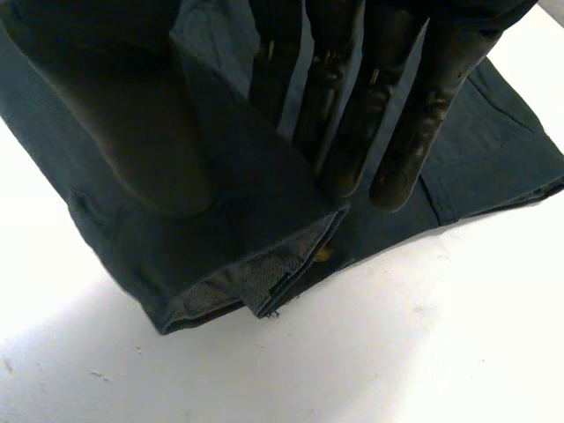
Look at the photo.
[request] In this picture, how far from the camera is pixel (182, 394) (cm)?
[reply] About 14.2 centimetres.
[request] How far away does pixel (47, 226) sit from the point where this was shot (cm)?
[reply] About 15.4 centimetres.
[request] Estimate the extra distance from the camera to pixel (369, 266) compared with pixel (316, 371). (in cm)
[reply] About 3.7 centimetres.
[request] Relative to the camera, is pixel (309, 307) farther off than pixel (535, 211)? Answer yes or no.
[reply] No.
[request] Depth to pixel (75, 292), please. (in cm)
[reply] About 14.6 centimetres.
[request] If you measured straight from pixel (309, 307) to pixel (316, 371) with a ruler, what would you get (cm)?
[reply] About 3.0 centimetres.
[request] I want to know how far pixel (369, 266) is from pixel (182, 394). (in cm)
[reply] About 11.7 centimetres.
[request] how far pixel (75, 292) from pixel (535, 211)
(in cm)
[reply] About 32.1 centimetres.
